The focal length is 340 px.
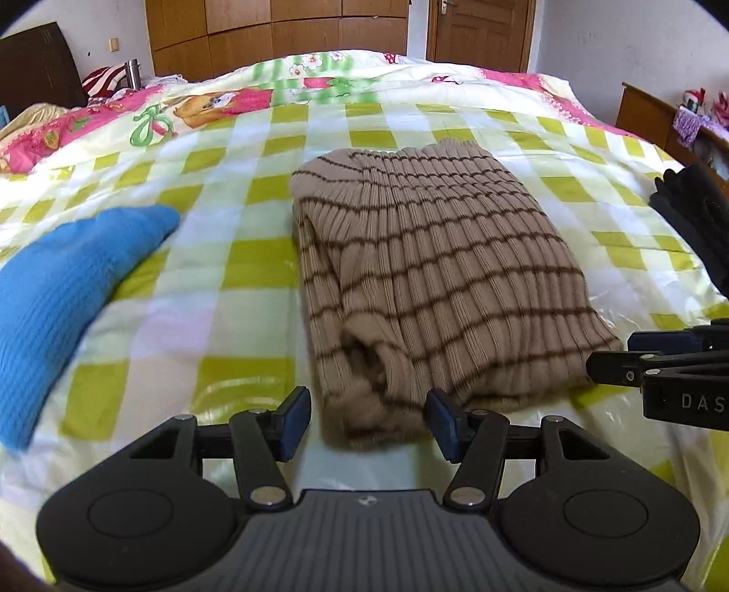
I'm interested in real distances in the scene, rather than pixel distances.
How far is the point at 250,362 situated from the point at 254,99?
508 mm

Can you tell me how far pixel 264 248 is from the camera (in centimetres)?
24.5

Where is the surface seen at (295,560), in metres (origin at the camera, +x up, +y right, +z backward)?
(-0.039, -0.011, -0.043)

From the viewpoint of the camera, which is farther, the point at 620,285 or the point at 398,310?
the point at 620,285

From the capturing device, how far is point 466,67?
742mm

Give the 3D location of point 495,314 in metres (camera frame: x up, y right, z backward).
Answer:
(0.000, 0.065, -0.164)

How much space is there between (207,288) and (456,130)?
0.380m

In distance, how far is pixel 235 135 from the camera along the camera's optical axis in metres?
0.400

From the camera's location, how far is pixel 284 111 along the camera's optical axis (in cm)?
43.6

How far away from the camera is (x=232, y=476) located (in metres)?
0.132

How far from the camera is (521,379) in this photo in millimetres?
165

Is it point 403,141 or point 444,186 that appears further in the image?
point 403,141

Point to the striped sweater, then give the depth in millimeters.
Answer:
[438,273], 188 millimeters

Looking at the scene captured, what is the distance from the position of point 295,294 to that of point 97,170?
1.598 ft

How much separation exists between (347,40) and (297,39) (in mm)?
305

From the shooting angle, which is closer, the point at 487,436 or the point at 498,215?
the point at 487,436

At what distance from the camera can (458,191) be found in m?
0.238

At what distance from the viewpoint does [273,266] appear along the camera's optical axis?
0.233 metres
